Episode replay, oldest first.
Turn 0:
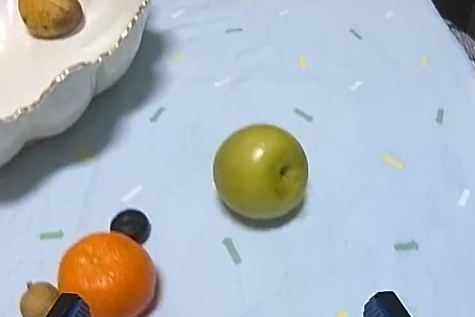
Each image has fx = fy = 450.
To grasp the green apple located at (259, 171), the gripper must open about 4.7 centimeters.
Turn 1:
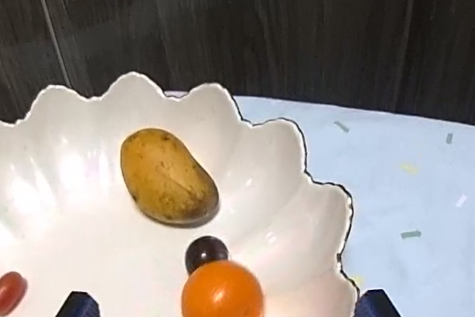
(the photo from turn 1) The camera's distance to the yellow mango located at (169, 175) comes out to 28.1 centimeters.
